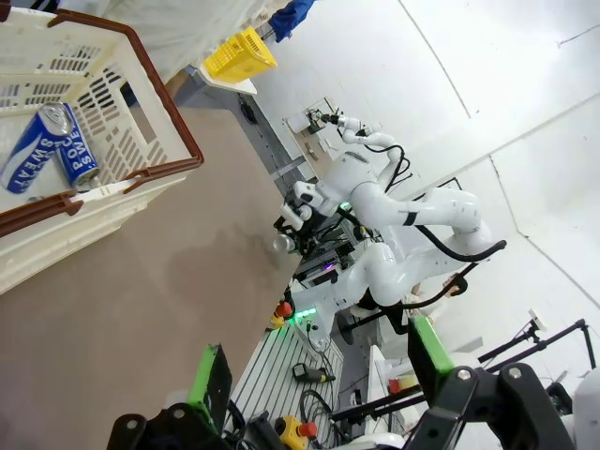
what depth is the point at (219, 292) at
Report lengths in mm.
674 millimeters
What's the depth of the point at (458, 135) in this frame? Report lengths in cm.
399.1 centimeters
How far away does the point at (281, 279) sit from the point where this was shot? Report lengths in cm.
94.9 centimeters
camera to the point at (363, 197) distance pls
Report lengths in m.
0.846 meters
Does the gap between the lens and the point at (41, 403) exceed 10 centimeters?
yes
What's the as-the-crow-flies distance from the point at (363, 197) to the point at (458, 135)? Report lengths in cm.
384.7 centimeters
